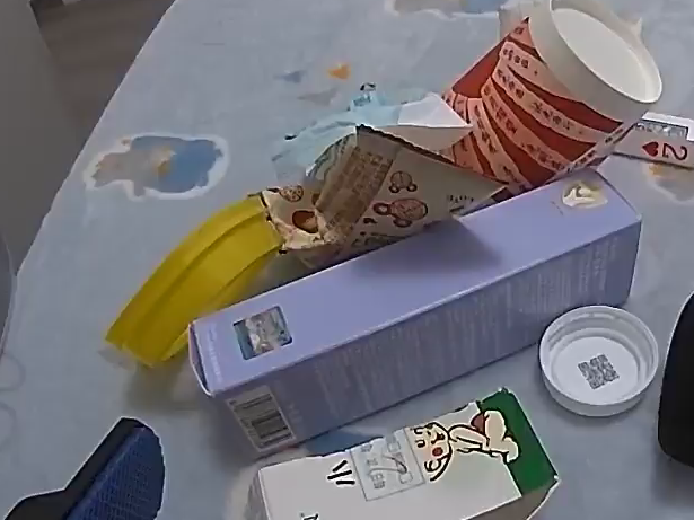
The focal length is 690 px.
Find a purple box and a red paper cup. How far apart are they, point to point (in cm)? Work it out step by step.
Purple box: pixel (337, 345), depth ≈ 20.1 cm
Red paper cup: pixel (563, 86), depth ≈ 22.0 cm
Gap in the image plane ≈ 10.7 cm
Depth gap = 22.0 - 20.1 = 1.9 cm
Total distance = sqrt(gap in the image plane^2 + depth gap^2) = sqrt(10.7^2 + 1.9^2) = 10.9 cm
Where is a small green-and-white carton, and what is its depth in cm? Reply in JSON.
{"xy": [400, 519], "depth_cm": 17.4}
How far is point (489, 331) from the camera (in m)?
0.228
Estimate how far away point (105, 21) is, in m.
1.683
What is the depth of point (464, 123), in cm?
24.2
